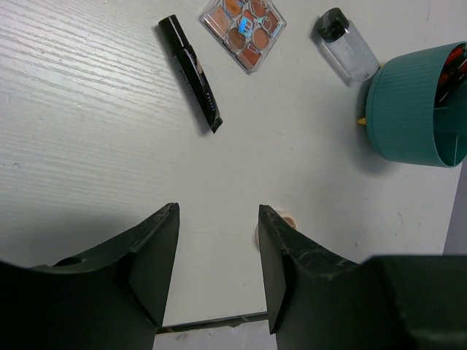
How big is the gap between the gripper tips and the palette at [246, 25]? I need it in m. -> 0.202
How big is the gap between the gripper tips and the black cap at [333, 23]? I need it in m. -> 0.264
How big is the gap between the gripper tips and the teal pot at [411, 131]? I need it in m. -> 0.297
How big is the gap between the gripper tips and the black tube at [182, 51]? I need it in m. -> 0.146
